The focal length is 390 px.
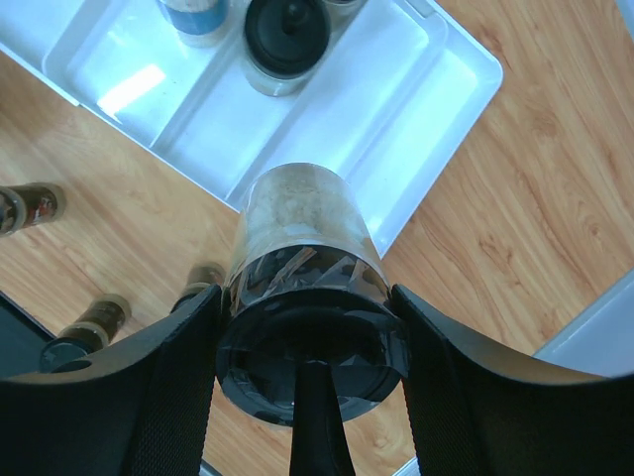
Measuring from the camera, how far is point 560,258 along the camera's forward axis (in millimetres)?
487

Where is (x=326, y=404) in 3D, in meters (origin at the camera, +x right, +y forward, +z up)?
(0.003, 0.093, -0.041)

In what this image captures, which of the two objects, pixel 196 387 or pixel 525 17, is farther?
pixel 525 17

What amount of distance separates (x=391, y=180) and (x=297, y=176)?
252mm

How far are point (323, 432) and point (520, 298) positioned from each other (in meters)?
0.48

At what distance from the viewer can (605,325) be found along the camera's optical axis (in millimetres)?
552

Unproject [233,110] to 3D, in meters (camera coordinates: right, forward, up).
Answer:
(-0.078, 0.375, 0.123)

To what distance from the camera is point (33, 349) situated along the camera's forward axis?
387 millimetres

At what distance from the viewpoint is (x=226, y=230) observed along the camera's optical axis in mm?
402

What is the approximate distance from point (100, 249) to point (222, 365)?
1.073ft

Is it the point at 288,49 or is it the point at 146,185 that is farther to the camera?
the point at 146,185

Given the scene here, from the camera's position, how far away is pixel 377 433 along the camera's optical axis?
49.1 centimetres

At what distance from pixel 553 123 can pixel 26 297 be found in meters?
0.60

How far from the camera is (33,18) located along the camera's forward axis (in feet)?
1.08

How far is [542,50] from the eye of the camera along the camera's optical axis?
42.5cm

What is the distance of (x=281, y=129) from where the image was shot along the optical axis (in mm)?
387

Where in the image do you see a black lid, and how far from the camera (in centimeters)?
(312,332), 10.9 centimeters

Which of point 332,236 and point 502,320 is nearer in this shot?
point 332,236
